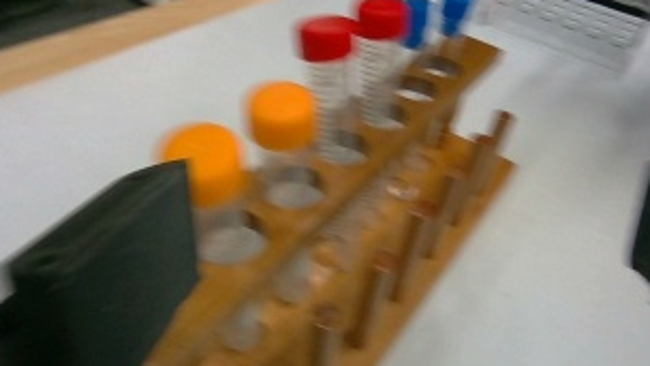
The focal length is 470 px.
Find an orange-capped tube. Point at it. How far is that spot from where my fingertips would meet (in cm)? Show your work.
Where the fingertips would meet: pixel (412, 190), depth: about 11.2 cm
Orange-capped tube: pixel (281, 103), depth: about 14.8 cm
Forward = object depth - fingertip depth = 14.8 - 11.2 = 3.6 cm
Right of the fingertips: about -3.8 cm
Down from the fingertips: about -2.6 cm
Straight-line distance = sqrt(forward^2 + right^2 + down^2) = sqrt(3.6^2 + (-3.8)^2 + (-2.6)^2) = 5.8 cm
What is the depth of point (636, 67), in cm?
47.0
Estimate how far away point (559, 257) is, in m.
0.27
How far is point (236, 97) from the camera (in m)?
0.35
